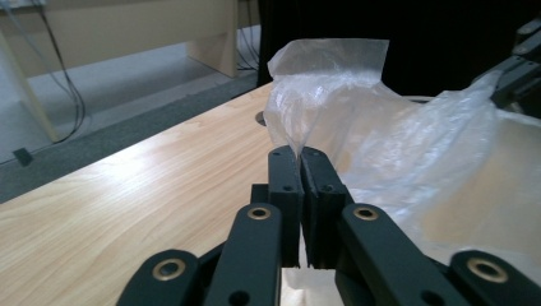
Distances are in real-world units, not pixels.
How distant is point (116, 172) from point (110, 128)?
1307mm

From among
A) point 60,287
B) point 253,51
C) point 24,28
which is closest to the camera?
point 60,287

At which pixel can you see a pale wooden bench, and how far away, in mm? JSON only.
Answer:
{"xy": [115, 24], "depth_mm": 1300}

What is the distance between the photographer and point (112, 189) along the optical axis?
31.2 cm

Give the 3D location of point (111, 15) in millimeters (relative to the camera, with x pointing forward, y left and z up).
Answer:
(1271, 736, 636)

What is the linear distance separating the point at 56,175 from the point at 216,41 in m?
1.302

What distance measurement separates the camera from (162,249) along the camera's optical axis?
26.1 cm

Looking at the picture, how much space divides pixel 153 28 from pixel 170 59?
76.5cm

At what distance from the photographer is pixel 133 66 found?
2021 millimetres

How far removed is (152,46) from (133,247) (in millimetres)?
1489

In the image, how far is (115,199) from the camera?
0.301m

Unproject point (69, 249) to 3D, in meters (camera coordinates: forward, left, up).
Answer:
(0.255, 0.187, -0.089)

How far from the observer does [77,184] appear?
314mm

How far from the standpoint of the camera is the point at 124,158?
35.2cm

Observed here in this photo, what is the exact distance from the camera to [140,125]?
1.486m

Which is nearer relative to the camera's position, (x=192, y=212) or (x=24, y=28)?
(x=192, y=212)

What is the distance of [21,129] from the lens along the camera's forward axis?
1380 millimetres

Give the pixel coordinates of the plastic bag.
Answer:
(332, 82)

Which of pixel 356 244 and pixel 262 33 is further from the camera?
pixel 262 33
